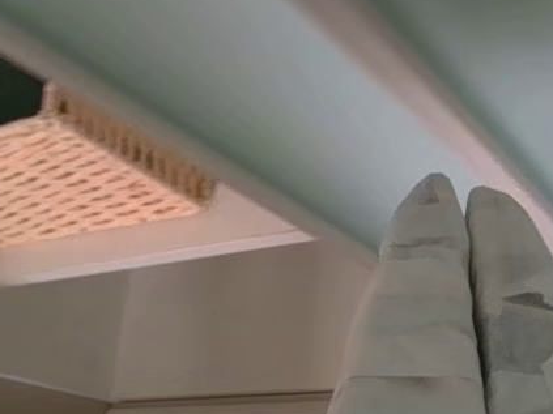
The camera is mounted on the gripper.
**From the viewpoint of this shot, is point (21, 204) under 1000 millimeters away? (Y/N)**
Y

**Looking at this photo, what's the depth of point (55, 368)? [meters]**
Roughly 1.120 meters

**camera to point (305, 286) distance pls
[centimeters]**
Roughly 105.9 centimeters

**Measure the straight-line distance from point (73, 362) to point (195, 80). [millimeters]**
Roughly 958 millimeters

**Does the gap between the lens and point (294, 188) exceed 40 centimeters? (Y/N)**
N

